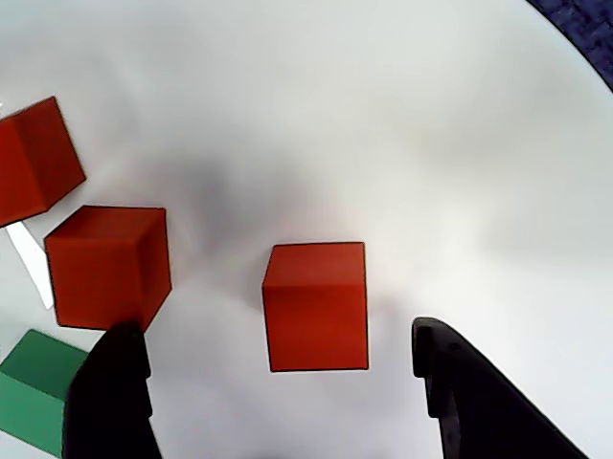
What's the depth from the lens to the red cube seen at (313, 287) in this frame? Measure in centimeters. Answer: About 10 cm from the camera.
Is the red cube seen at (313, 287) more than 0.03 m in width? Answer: no
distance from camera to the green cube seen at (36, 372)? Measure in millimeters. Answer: Roughly 107 mm from the viewpoint.
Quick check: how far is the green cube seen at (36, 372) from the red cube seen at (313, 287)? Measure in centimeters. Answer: It comes to 8 cm.
